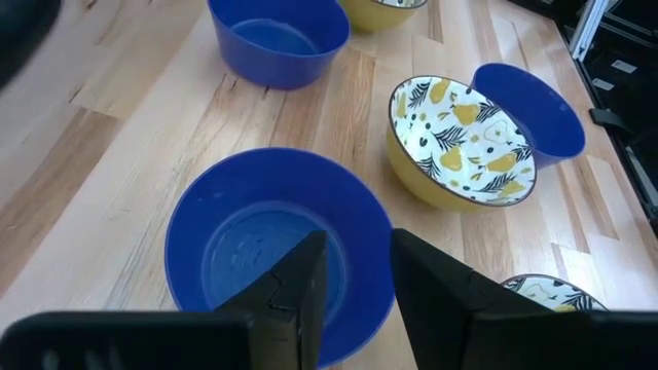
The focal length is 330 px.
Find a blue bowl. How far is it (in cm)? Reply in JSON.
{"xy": [282, 36], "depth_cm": 33.3}
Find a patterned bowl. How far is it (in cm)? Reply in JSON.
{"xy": [460, 153], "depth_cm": 29.6}
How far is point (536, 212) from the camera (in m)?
0.31
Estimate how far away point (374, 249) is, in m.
0.20
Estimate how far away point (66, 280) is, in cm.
17.5
